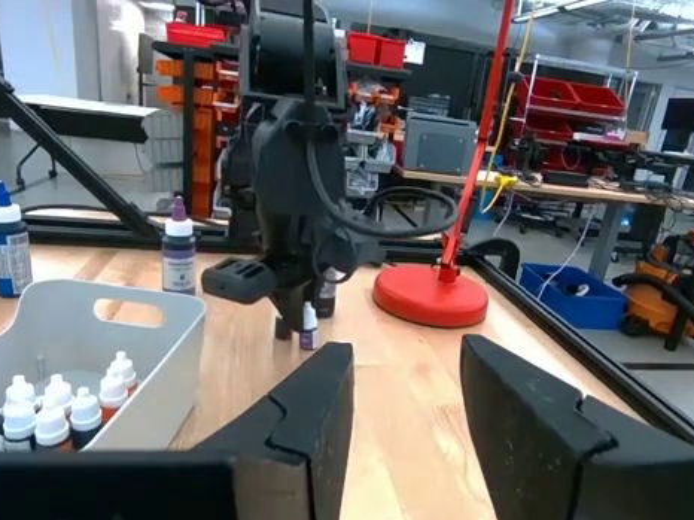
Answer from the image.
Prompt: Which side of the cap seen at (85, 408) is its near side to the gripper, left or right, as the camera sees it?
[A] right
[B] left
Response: A

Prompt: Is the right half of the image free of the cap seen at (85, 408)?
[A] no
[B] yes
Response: B

